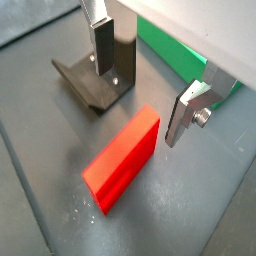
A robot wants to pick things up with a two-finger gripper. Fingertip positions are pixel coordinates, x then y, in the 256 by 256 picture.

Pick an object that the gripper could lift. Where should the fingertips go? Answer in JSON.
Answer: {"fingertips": [[111, 134], [149, 180]]}

